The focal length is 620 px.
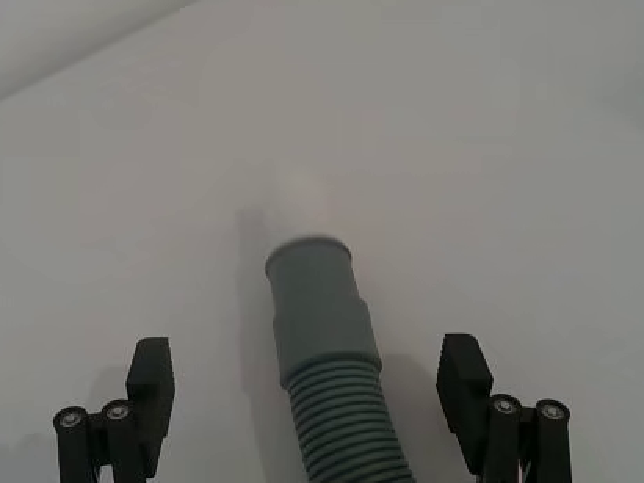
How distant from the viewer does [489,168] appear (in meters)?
0.238

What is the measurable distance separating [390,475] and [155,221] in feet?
0.435

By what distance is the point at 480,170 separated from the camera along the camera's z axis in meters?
0.238

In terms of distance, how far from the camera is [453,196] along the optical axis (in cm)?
23.0

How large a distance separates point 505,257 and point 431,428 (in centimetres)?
6.7

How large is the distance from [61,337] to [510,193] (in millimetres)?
167

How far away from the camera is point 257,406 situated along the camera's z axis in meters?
0.189

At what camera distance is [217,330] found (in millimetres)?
205

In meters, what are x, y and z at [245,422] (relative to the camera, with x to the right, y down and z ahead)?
(-0.024, 0.056, 0.185)

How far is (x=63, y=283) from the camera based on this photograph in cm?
21.7

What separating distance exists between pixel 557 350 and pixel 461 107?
0.110 m

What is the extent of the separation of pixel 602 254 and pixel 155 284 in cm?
15.4

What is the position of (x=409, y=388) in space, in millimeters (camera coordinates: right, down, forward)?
(27, 45, 188)

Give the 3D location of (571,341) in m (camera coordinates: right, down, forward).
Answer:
(0.078, 0.031, 0.195)

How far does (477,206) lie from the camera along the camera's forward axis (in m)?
0.227

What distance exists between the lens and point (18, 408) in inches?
7.46

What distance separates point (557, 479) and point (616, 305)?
94 mm

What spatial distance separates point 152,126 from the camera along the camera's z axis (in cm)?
26.0
